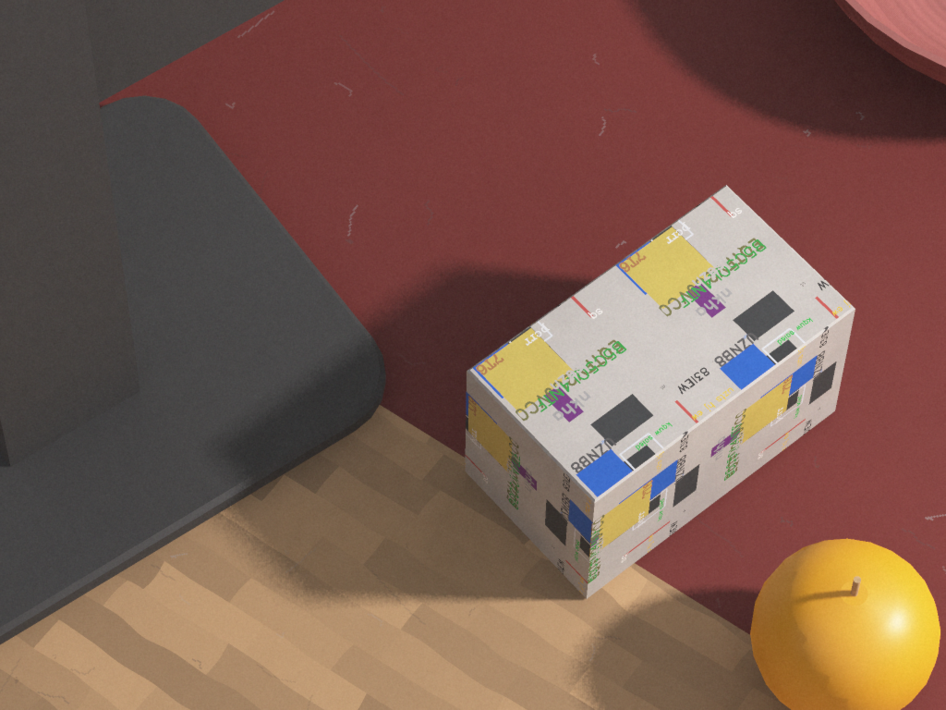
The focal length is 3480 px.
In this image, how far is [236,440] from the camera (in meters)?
1.25

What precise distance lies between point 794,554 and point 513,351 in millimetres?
119

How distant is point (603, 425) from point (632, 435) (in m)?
0.01

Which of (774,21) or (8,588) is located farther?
(774,21)

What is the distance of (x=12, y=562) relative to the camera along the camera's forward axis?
1.23 metres

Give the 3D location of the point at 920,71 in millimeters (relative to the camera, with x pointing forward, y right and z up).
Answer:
(1310, 169, 107)

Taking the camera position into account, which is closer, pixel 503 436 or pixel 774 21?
pixel 503 436

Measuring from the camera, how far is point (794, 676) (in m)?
1.17

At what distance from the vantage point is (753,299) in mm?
1210

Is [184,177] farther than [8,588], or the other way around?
[184,177]

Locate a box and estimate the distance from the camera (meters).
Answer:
(655, 389), 1.191 meters

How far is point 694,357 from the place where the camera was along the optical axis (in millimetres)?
1198

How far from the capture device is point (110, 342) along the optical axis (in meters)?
1.22

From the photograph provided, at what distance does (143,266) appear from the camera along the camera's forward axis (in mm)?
1288

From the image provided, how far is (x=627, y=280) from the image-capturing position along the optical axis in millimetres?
1213

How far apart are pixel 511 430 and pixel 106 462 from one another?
0.506 ft

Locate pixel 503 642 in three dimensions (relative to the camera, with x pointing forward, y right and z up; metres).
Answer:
(1.222, 0.011, -0.101)

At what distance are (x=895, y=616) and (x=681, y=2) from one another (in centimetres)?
30.8
